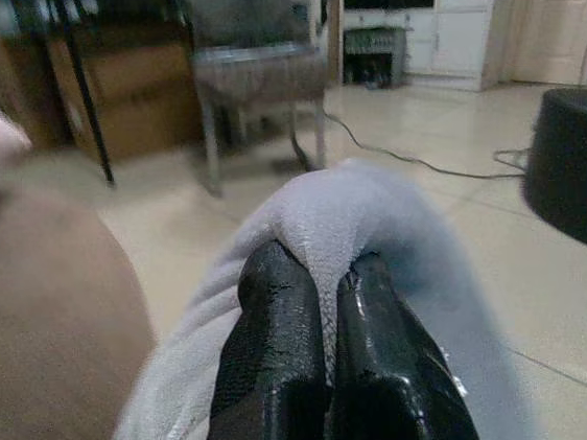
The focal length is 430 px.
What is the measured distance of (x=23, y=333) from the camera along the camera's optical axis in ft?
0.96

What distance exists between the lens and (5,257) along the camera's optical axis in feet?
1.21

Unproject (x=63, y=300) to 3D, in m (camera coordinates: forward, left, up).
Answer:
(0.333, 0.184, -0.064)

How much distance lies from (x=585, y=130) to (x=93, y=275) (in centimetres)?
111.3

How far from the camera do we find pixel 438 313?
0.375 ft

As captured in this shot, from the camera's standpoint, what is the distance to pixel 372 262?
0.260ft

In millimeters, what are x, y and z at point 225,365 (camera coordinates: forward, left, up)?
(63, 10, -22)

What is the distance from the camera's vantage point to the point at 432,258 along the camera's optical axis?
111 mm

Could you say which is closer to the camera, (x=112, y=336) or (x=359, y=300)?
(x=359, y=300)

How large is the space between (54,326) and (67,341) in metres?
0.02

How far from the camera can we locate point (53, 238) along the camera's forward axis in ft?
1.36

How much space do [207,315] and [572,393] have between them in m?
0.82

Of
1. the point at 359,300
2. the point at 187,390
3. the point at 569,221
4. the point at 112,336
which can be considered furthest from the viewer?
the point at 569,221

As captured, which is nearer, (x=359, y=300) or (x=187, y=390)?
(x=359, y=300)

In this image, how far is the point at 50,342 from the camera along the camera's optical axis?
0.964 ft

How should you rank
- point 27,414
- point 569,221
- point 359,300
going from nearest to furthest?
1. point 359,300
2. point 27,414
3. point 569,221

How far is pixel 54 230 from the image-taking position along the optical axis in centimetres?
42.8

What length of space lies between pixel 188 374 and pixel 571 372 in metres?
0.87

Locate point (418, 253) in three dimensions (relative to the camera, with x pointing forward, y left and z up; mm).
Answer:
(104, -30, -8)

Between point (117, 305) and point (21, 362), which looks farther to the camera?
point (117, 305)

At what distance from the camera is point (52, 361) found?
0.28 m

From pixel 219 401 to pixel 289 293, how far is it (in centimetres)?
1.9
